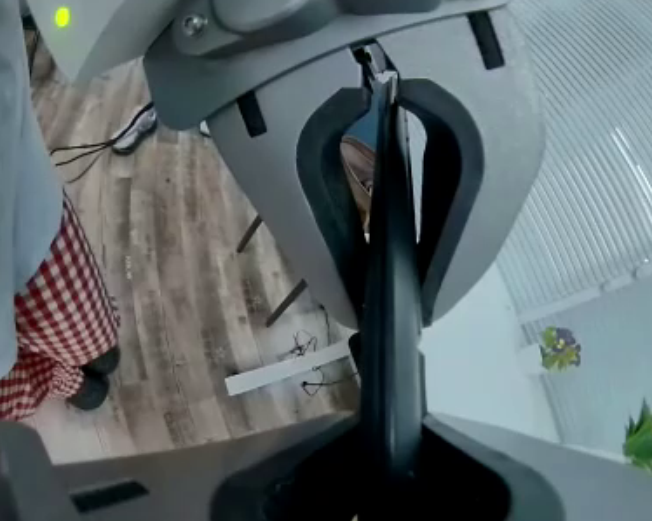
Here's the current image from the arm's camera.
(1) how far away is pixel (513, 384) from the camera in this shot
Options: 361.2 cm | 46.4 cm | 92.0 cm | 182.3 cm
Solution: 46.4 cm
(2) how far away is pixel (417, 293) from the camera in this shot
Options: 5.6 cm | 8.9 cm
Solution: 8.9 cm
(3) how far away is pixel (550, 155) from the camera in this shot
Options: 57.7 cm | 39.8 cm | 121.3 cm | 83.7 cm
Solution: 57.7 cm
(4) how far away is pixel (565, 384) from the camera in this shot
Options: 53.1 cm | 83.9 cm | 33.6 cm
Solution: 53.1 cm
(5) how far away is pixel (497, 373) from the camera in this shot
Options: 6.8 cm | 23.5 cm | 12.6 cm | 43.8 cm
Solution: 43.8 cm
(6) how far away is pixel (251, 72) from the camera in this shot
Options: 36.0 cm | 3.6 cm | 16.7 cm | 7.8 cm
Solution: 7.8 cm
